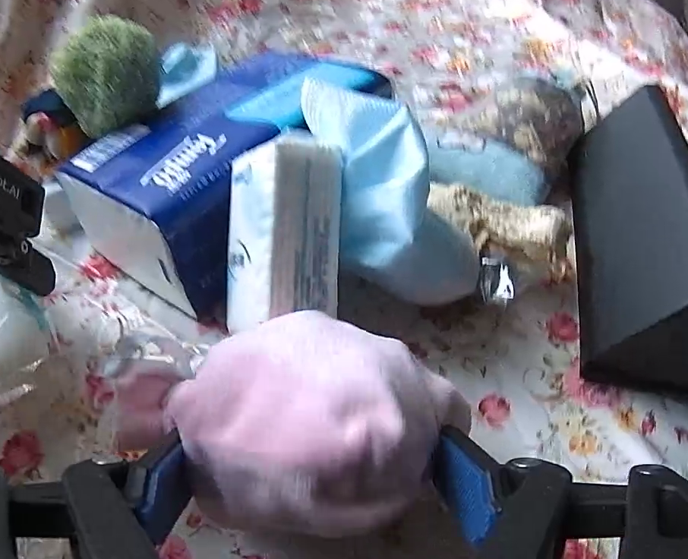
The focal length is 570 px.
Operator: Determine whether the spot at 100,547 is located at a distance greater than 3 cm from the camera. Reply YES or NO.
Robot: YES
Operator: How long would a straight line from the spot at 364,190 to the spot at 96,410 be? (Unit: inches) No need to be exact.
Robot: ~5 in
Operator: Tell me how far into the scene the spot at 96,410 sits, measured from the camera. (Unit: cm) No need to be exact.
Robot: 21 cm from the camera.
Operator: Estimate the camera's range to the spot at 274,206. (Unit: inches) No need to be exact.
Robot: Around 7 in.
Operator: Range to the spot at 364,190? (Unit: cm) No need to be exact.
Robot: It's roughly 19 cm from the lens.
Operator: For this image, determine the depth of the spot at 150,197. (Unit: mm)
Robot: It's roughly 215 mm from the lens.
